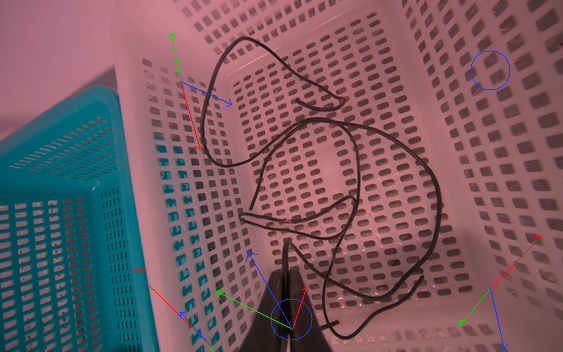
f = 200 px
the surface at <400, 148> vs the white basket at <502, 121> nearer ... the white basket at <502, 121>
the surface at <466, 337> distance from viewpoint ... 14.6 cm
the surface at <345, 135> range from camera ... 19.8 cm
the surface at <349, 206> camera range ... 19.4 cm
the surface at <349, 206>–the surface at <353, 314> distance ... 9.6 cm
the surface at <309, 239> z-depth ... 20.5 cm
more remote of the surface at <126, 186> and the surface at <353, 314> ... the surface at <353, 314>
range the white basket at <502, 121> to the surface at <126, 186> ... 25.8 cm
